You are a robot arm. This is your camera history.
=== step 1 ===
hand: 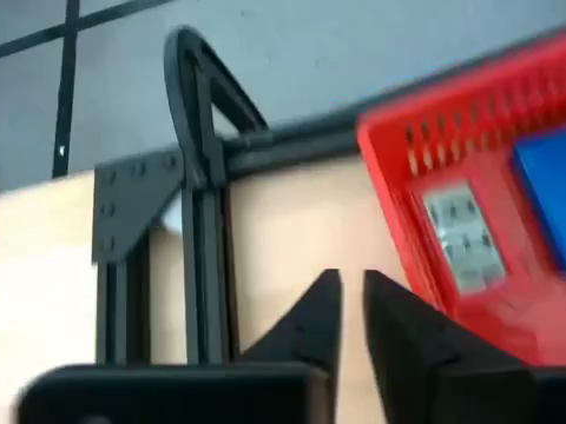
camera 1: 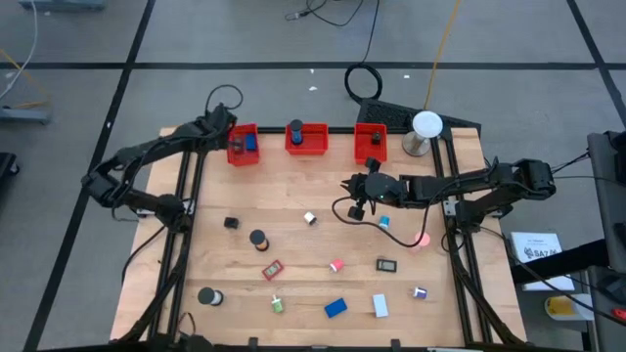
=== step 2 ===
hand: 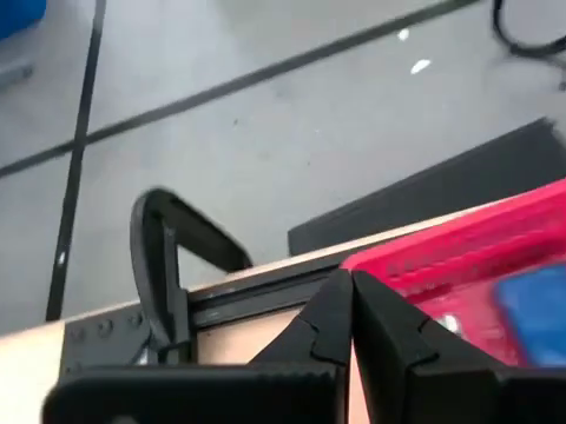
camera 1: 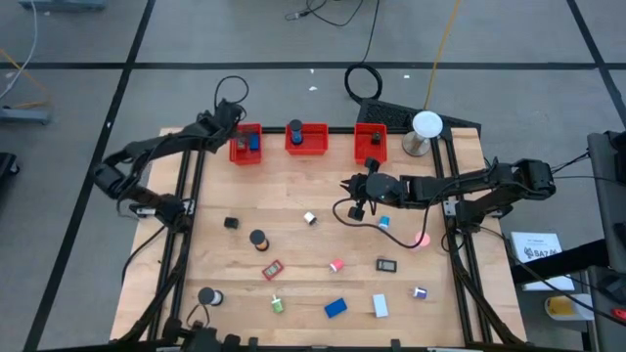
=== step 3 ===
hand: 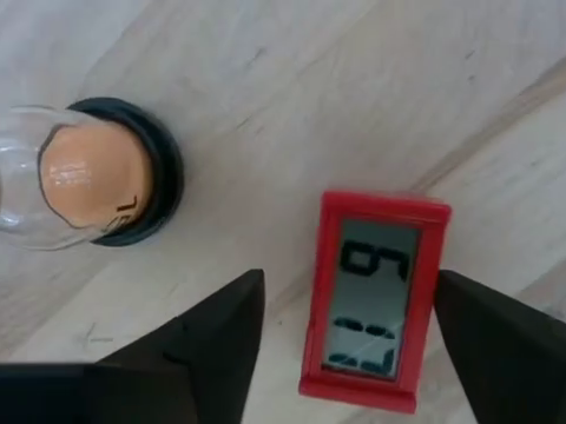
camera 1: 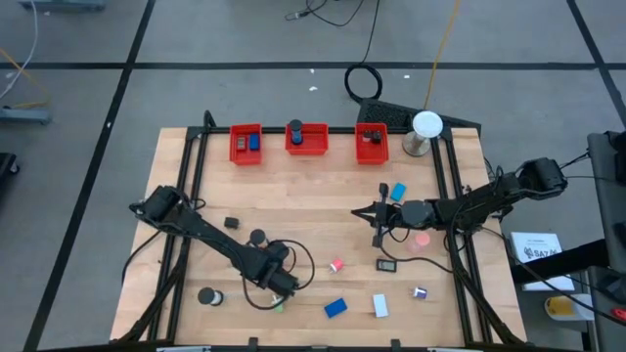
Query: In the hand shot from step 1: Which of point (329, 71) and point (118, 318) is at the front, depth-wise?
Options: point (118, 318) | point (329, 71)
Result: point (118, 318)
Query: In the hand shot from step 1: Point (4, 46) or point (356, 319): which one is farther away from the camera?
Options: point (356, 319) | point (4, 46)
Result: point (4, 46)
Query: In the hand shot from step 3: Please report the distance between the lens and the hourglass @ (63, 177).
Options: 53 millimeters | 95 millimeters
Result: 95 millimeters
